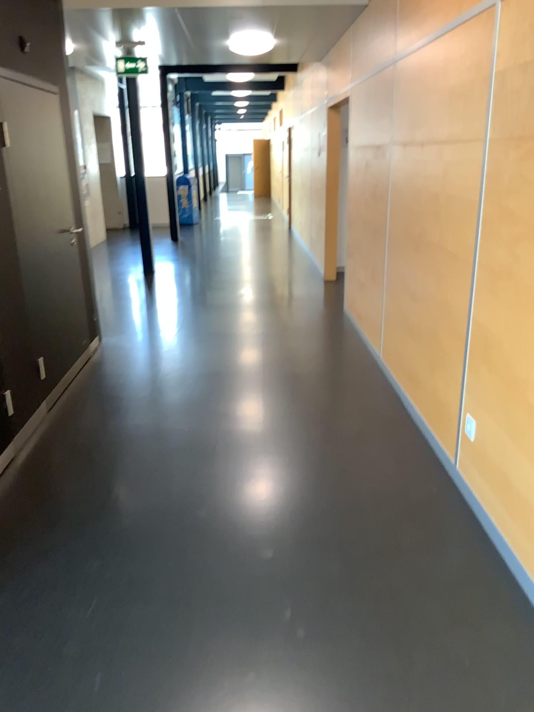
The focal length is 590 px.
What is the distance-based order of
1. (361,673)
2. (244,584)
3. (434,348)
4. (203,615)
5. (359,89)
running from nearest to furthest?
1. (361,673)
2. (203,615)
3. (244,584)
4. (434,348)
5. (359,89)

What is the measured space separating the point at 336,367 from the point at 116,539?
2.43 metres

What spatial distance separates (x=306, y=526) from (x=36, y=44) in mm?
3384

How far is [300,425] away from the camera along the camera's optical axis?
3.55m

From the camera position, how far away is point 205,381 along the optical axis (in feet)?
14.0

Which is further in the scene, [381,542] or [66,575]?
[381,542]

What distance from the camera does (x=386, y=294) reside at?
4.10m

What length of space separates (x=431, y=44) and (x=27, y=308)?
260 cm

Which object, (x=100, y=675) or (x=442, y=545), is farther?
(x=442, y=545)

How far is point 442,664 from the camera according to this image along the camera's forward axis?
186 centimetres

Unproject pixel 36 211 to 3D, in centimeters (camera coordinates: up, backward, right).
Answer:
(81, -350, -136)

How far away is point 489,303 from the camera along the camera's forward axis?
2.41m

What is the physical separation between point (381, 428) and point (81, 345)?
238 cm

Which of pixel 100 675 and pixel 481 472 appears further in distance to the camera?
pixel 481 472

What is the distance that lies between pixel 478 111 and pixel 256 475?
1944 millimetres

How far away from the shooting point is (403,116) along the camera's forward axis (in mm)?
3561

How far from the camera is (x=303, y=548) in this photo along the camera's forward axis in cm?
243

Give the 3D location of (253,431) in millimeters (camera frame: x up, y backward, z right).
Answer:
(-491, -3484, -75)

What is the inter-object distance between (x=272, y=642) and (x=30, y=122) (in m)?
3.03

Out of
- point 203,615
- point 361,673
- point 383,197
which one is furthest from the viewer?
point 383,197

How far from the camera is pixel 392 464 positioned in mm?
3074

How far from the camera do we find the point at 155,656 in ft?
6.26

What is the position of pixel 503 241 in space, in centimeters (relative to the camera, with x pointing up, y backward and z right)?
(41, -226, 91)
